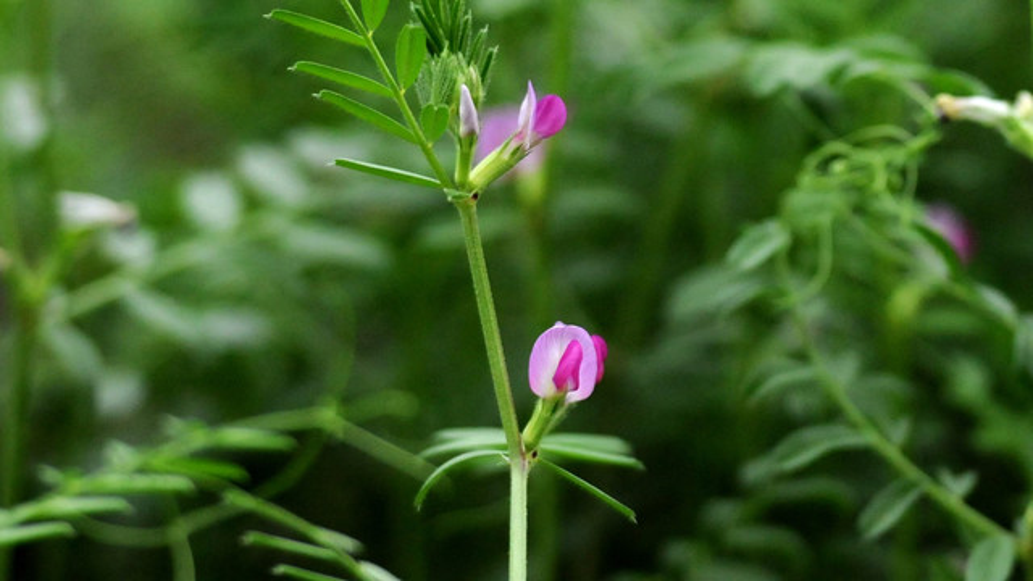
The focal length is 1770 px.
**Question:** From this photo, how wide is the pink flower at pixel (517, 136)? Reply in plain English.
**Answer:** Width-wise, the pink flower at pixel (517, 136) comes in at 11 millimeters.

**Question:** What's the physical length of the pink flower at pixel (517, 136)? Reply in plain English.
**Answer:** At its longest, the pink flower at pixel (517, 136) measures roughly 20 millimeters.

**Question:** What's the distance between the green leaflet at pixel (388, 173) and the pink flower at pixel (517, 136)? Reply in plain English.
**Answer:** The vector from the green leaflet at pixel (388, 173) to the pink flower at pixel (517, 136) has a length of 26 millimeters.

